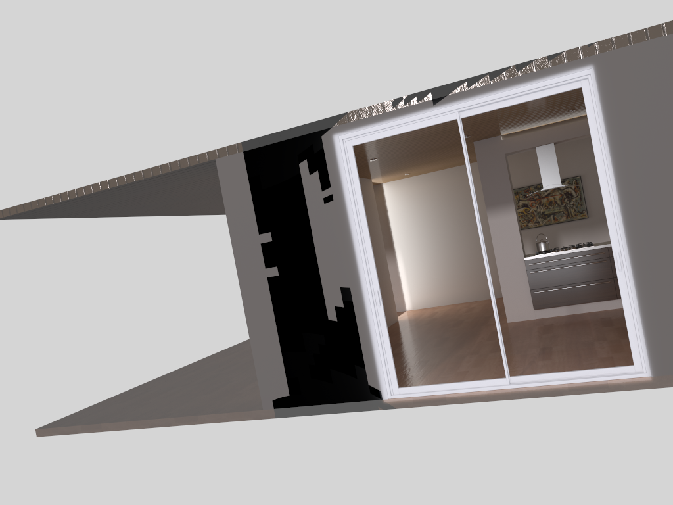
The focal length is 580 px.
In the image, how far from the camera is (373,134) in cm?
556

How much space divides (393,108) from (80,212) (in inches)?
196

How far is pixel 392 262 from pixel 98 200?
6399mm

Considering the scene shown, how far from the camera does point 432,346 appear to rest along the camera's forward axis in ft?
25.9

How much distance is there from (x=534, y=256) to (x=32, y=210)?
672 cm

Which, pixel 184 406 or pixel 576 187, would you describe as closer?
pixel 184 406

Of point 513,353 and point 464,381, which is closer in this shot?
point 464,381

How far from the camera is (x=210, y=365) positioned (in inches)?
386

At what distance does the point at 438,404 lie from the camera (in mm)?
5490

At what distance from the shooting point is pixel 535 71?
4974 millimetres

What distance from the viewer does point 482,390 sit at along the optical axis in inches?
210

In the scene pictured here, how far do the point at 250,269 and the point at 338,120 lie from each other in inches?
70.1

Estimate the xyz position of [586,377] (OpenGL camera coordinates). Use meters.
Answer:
(2.16, -1.08, -5.04)

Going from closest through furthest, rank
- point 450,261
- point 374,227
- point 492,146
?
1. point 492,146
2. point 374,227
3. point 450,261

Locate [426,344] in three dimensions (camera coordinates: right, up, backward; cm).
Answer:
(124, -128, -806)

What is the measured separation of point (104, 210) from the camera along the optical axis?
842 cm

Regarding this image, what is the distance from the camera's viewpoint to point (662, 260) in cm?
474

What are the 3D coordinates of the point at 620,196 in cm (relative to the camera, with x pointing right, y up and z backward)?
(234, 46, -481)

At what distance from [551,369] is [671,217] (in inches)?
71.1

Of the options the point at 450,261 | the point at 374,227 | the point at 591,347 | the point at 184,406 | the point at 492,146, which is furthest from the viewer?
the point at 450,261

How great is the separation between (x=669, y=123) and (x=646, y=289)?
53.1 inches

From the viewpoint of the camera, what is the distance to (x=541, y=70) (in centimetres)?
496

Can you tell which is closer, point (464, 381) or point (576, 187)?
point (464, 381)
